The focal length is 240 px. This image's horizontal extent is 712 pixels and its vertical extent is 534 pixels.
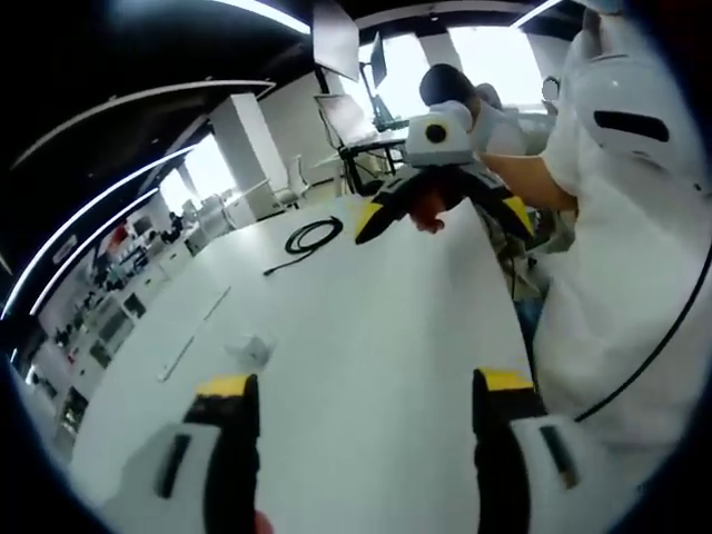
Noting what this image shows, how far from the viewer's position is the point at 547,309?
21.2 centimetres

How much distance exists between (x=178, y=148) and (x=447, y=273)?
6286mm

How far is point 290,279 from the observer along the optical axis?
17.84 inches

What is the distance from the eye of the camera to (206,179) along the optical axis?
4.54 metres

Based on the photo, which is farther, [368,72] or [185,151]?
[185,151]

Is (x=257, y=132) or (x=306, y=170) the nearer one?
(x=257, y=132)

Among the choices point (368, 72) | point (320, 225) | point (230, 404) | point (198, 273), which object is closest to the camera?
point (230, 404)

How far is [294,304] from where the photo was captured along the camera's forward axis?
1.244 ft

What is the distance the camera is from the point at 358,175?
1006 mm

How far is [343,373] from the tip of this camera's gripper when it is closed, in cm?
13.6

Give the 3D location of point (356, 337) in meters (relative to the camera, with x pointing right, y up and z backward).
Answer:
(-0.007, -0.086, -0.280)

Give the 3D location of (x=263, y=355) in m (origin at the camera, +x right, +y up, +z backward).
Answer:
(-0.140, -0.124, -0.293)

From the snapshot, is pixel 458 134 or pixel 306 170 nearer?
pixel 458 134

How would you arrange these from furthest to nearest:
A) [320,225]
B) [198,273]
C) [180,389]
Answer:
[198,273]
[320,225]
[180,389]

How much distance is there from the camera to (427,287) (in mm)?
310

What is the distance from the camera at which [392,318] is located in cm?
28.6

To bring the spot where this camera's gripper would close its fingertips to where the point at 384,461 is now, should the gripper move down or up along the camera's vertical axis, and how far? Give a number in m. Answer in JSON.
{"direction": "down", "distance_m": 0.114}

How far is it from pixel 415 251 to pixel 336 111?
0.71m

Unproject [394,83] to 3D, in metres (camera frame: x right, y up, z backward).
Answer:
(0.590, 3.384, -3.303)

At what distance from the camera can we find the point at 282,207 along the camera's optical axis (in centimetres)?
301.5

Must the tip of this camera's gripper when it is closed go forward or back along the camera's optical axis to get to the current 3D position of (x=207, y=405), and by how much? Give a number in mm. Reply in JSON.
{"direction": "back", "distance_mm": 58}

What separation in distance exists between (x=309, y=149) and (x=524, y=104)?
4523 mm

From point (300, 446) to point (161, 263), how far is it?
2.57 meters

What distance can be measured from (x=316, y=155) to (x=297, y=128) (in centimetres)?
73.5

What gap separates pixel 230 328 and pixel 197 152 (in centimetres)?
614.0

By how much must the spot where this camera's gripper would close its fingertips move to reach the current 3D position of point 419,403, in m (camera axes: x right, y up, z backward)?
(0.056, -0.075, -0.061)

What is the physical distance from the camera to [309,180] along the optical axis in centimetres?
466.6
